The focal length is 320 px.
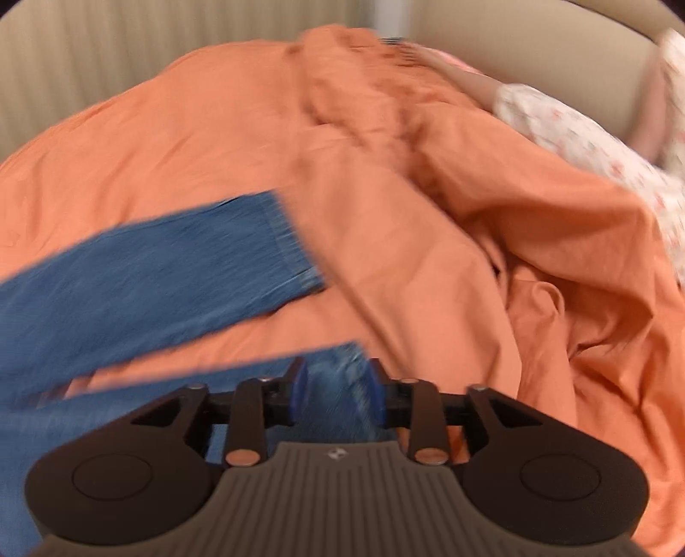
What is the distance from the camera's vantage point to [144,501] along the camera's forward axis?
0.130 feet

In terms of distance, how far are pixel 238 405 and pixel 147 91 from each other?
2.602 feet

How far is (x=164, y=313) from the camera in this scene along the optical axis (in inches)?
8.96

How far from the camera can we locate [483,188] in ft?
0.619

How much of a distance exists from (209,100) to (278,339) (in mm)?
466

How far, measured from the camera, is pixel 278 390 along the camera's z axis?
95 mm

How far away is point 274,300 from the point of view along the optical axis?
23.5 cm

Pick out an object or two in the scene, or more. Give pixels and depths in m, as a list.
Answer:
- rumpled orange duvet (535, 240): 0.182 m
- white floral pajamas (569, 129): 0.407 m

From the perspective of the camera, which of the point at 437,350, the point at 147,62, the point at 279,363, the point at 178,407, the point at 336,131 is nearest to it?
the point at 178,407

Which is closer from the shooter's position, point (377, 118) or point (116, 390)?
point (116, 390)

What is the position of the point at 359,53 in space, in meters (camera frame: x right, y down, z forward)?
(0.054, -0.589, 0.624)

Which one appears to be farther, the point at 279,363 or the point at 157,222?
the point at 157,222

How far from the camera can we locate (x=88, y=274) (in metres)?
0.244

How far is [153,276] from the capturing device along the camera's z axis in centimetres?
24.6

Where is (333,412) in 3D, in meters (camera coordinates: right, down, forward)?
(-0.002, 0.061, 0.158)

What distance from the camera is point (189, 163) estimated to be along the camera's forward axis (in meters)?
0.356

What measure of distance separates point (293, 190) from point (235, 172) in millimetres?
85
